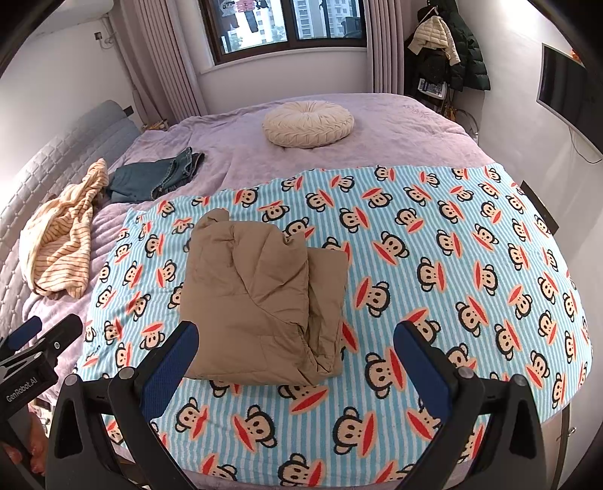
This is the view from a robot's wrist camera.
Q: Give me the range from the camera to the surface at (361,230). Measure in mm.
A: 518 mm
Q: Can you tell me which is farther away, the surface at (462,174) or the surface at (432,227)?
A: the surface at (462,174)
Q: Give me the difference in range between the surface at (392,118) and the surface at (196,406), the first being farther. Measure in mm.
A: 557 mm
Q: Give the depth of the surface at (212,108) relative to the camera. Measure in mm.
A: 1596 mm
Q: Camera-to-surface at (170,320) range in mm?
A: 453 mm
